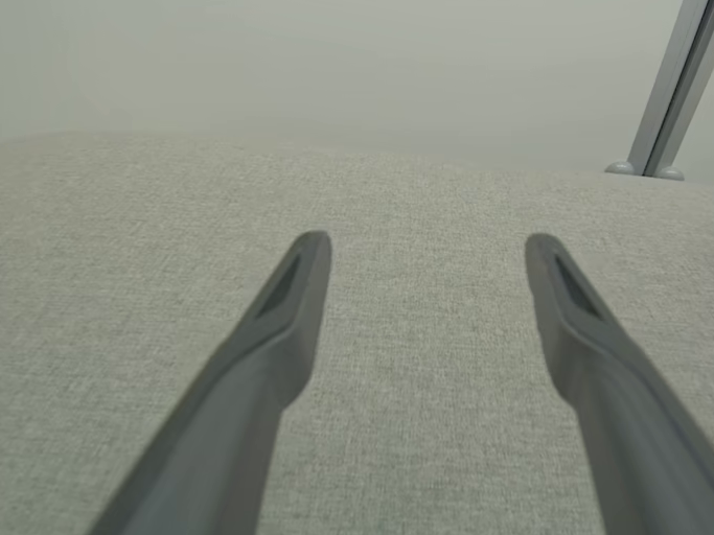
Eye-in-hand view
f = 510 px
More than 20 cm between the camera and the spot at <382, 524>? Reply YES or NO. -> NO
What's the range from the camera to the spot at <265, 329>? Report lengths in cm. Tell me briefly. -> Approximately 8.2 cm.
Less than 10 cm between the lens and the spot at <164, 219>? Reply YES or NO. -> NO
What's the camera depth reading for the spot at <138, 347>? Report lengths in cm. Tell me briefly. -> 23.3 cm from the camera.
how far away is the spot at <26, 270> from the camera in this shot
Report lengths in cm. Answer in a sentence. -> Its depth is about 27.8 cm.
Is the spot at <174, 258> located more distant from the camera compared to the spot at <24, 107>? Reply YES or NO. -> NO
How far would I have to move to get from the spot at <382, 524> to the spot at <174, 258> in a straight line? Report lengths in cm. Tell me briefly. -> Estimated: 17.2 cm.
